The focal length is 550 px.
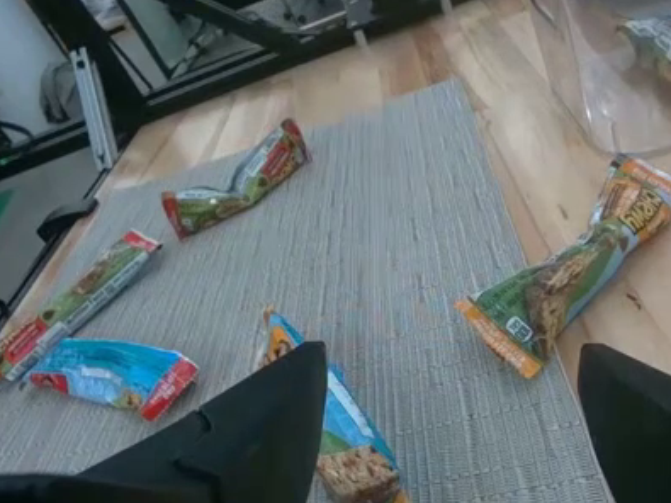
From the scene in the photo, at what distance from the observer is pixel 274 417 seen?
0.08 metres

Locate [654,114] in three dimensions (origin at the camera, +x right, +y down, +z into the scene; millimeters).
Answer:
(188, -81, 306)

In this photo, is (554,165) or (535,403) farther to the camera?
(554,165)

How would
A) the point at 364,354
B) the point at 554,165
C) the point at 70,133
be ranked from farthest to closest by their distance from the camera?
the point at 70,133, the point at 554,165, the point at 364,354

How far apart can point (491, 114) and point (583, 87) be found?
112 mm

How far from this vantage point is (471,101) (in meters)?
0.45

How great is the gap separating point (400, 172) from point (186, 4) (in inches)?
16.13

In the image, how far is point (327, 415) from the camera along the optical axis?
0.741ft

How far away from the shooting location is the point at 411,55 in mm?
583

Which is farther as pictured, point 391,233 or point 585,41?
point 391,233

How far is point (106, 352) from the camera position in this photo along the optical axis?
1.109 ft

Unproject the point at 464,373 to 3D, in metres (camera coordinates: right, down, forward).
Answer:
(0.059, 0.055, 0.243)

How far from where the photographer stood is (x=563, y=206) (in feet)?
1.00

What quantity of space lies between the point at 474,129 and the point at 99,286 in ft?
0.96

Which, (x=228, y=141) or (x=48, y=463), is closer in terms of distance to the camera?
(x=48, y=463)

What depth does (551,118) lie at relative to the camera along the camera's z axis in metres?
0.38

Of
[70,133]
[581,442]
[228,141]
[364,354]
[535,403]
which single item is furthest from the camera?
[70,133]

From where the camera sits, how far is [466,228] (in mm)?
323

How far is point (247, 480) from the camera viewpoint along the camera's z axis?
0.07 meters

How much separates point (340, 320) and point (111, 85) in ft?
1.78

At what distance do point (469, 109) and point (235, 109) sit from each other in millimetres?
311

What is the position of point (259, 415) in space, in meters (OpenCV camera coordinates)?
(-0.010, 0.022, 0.074)

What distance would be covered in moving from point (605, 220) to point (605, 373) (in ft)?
0.62
